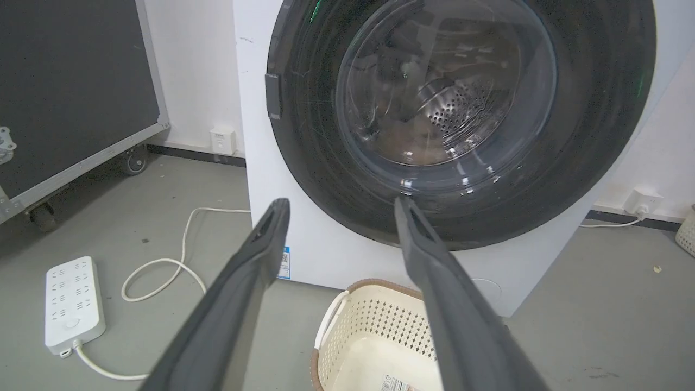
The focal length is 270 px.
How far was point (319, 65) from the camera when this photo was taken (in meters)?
0.372

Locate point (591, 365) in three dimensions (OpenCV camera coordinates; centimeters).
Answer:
(54.6, 38.8, 54.9)

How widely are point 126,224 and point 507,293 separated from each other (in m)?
1.061

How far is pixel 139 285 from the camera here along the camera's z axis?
627 millimetres

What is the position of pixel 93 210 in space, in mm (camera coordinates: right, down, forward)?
(-820, 69, 836)

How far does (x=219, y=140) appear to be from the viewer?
1085mm

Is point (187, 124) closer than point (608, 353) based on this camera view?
No

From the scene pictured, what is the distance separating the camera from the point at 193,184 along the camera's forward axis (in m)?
1.009

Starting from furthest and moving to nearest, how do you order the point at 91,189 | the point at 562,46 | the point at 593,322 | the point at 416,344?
the point at 91,189 > the point at 593,322 > the point at 416,344 > the point at 562,46

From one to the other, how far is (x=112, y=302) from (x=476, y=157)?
827 millimetres

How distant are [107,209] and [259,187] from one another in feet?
2.317

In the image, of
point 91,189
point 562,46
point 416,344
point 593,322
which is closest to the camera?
point 562,46

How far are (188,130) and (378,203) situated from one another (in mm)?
1003

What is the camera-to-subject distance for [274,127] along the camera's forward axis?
40.8 cm

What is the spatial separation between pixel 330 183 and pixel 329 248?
0.181 meters

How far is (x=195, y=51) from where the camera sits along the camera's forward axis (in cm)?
93.2

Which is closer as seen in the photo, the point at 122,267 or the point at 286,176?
the point at 286,176

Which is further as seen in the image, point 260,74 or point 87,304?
point 87,304

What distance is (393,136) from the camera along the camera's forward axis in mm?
464

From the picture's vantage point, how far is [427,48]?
0.378m

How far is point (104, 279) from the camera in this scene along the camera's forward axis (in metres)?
0.630

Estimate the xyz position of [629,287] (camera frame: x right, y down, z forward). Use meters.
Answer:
(0.855, 0.293, 0.745)

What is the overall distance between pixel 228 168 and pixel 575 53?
1139mm
